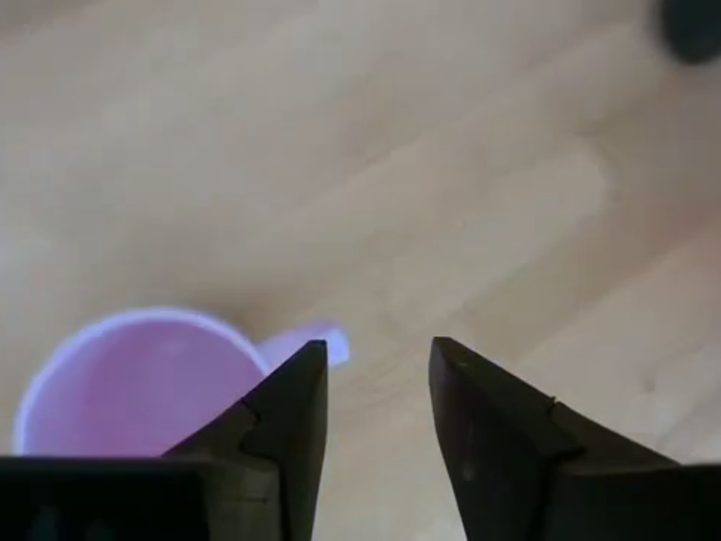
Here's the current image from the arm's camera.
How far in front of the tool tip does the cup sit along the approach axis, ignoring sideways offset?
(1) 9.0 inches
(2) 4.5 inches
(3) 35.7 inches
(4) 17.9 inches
2
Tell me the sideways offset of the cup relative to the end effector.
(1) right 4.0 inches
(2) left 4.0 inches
2
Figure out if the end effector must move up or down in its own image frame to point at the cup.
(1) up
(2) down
2
